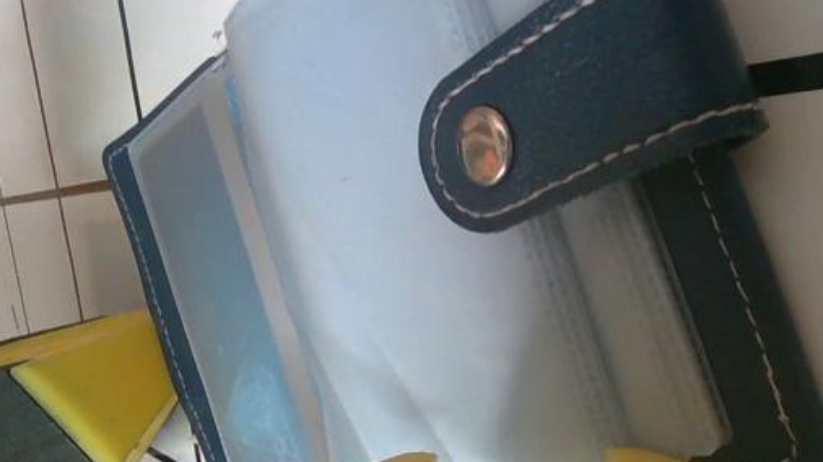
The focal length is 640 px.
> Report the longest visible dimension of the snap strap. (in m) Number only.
0.039
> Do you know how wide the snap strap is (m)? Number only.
0.020
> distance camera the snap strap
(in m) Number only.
0.066
